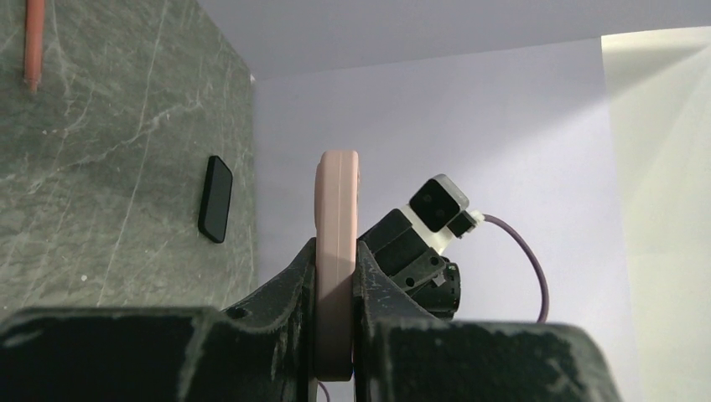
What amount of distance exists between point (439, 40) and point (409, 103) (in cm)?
16.0

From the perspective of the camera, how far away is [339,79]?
94.3 cm

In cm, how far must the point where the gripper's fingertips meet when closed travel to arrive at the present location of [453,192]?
20.9

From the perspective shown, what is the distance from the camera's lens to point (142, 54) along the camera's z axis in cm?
48.7

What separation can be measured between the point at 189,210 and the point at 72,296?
237mm

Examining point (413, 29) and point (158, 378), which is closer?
point (158, 378)

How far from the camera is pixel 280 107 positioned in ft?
3.104

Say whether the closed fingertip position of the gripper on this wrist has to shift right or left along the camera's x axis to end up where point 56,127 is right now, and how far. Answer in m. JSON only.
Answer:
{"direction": "left", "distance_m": 0.283}

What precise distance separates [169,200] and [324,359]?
49.5cm

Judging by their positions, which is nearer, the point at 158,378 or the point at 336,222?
the point at 158,378

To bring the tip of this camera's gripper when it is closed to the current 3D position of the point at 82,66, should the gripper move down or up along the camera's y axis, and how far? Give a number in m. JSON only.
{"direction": "up", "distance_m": 0.164}

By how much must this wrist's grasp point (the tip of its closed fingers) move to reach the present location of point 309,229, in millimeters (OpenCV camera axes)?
(-104, 48, 746)

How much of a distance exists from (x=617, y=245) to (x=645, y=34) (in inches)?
21.85

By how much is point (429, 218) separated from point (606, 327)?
30.12 inches

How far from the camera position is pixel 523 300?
85.0 cm

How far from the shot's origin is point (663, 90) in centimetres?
90.4

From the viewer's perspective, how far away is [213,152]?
0.667 meters

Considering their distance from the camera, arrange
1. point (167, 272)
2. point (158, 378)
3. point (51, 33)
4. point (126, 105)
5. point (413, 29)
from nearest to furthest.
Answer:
point (158, 378) → point (51, 33) → point (126, 105) → point (167, 272) → point (413, 29)

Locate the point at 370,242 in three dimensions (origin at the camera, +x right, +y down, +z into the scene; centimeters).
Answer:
(1.3, 3.3, 30.7)

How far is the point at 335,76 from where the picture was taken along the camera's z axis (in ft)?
3.099

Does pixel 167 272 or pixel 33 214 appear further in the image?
pixel 167 272

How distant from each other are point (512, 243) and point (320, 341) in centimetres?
85.5

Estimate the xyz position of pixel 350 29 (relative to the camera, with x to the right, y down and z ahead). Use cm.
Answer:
(-1.0, -38.0, 78.8)

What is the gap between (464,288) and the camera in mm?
857

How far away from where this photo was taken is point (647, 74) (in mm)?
909

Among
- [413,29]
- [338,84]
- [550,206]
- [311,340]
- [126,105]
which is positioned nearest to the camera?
[311,340]

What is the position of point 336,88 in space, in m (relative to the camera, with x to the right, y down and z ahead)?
(-0.047, -0.299, 0.940)
